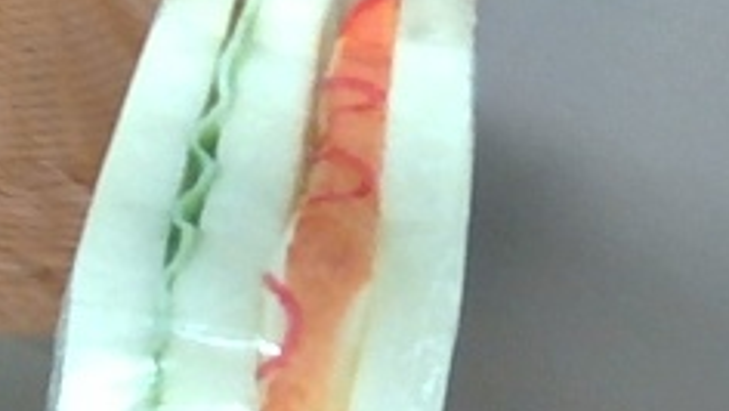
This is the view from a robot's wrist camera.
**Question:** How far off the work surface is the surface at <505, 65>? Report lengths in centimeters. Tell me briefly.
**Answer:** The surface at <505, 65> is 0.0 cm above the work surface.

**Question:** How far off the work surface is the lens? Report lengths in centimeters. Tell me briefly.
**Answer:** The camera is 40.1 cm above the work surface.

